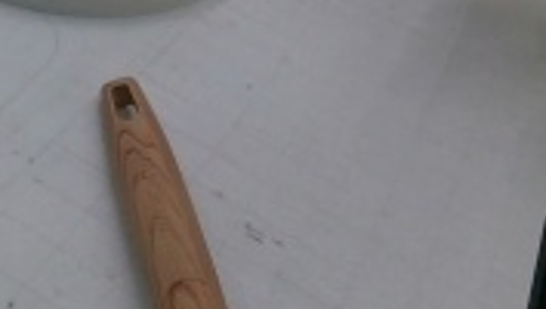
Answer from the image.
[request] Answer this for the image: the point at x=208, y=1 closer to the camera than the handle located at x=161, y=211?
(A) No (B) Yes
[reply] (A)
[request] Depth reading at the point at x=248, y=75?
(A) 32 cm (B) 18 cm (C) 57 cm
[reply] (A)
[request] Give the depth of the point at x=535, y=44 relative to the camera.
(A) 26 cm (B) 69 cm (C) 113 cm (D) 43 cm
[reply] (D)
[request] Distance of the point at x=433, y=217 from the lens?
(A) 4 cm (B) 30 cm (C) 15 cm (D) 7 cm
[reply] (B)
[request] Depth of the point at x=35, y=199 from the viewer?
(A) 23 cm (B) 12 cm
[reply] (A)
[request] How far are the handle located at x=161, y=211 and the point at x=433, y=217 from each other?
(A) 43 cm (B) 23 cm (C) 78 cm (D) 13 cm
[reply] (D)
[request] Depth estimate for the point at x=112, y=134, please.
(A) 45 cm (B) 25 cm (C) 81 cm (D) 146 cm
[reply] (B)
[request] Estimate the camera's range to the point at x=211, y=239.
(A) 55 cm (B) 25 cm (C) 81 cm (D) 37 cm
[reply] (B)
